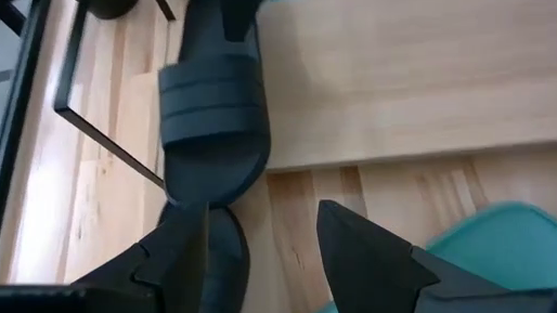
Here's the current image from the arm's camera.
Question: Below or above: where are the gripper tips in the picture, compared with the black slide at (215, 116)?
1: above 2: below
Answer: 2: below

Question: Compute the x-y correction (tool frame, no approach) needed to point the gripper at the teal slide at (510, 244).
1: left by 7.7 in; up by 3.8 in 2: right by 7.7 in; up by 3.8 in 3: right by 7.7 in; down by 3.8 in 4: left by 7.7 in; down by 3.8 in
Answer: 3: right by 7.7 in; down by 3.8 in

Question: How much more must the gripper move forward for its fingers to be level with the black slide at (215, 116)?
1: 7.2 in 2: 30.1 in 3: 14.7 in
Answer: 1: 7.2 in

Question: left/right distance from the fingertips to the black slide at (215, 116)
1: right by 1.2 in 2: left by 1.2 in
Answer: 2: left by 1.2 in

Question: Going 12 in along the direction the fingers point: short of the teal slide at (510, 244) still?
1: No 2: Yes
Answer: 1: No

